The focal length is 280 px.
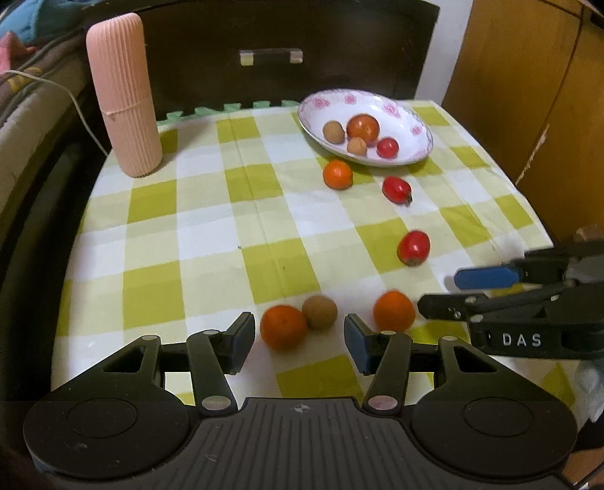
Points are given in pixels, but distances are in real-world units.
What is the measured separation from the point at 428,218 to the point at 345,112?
8.20 inches

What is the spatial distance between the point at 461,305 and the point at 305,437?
5.72 inches

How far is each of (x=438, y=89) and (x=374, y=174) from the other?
0.849 metres

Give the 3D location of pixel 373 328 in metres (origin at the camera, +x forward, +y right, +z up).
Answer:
(0.216, 0.058, -0.059)

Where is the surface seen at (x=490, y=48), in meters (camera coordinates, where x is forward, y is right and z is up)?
(0.561, 0.602, 0.659)

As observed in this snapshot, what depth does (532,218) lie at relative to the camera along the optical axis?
31.1 centimetres

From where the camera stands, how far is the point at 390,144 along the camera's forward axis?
315 millimetres

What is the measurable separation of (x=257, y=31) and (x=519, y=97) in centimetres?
75.2

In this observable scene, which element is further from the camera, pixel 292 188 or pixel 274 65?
pixel 274 65

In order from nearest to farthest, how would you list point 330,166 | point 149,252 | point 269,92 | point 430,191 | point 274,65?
point 149,252 < point 330,166 < point 430,191 < point 274,65 < point 269,92

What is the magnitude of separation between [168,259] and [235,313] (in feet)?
0.267

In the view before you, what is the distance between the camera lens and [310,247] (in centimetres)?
25.6

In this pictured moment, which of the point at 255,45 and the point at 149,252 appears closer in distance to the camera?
the point at 149,252

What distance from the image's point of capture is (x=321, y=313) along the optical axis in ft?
0.659

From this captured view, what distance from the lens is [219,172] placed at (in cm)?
30.0

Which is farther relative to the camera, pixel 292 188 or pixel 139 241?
pixel 292 188

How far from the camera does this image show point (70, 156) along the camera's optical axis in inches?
10.50

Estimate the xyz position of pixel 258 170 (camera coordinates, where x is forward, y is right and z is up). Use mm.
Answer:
(308, -49, 97)

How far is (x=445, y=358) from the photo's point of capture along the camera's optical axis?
7.7cm

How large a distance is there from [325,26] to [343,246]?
33.4 cm

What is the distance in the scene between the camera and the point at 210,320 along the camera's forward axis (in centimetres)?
20.5

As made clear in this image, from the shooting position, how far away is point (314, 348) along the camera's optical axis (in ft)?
0.664

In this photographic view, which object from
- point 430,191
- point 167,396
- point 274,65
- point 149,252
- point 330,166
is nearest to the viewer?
point 167,396
